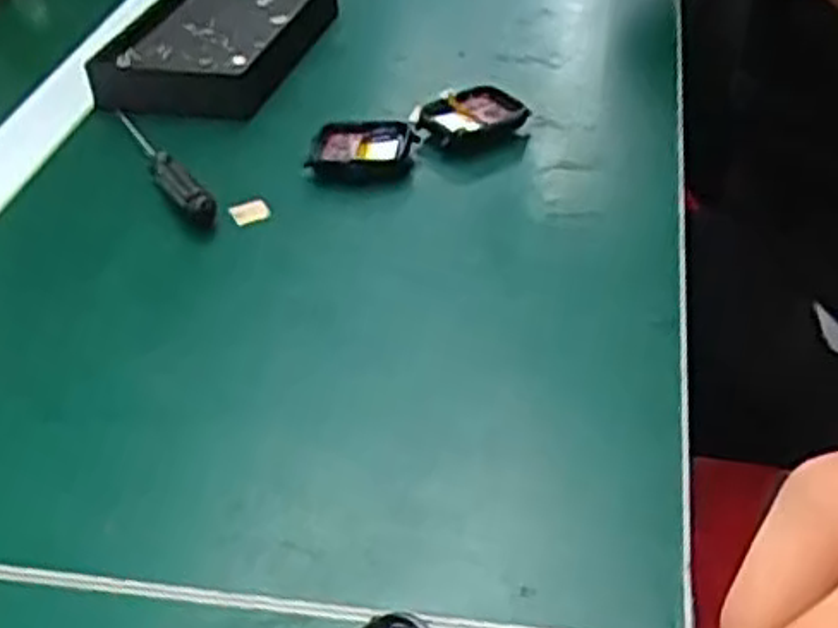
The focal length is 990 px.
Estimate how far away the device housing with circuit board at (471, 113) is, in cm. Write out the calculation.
Opposite edges: (414, 129), (528, 107)
Actual size ≈ 5.4 cm
Apparent size = sqrt((528 - 414)^2 + (129 - 107)^2) = 116 px
Depth = focal length * actual size / apparent size = 990 * 5.4 / 116 = 46.1 cm
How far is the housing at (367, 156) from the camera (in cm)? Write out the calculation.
Opposite edges: (308, 155), (413, 150)
Actual size ≈ 4.7 cm
Apparent size = sqrt((413 - 308)^2 + (155 - 150)^2) = 105 px
Depth = focal length * actual size / apparent size = 990 * 4.7 / 105 = 44.3 cm
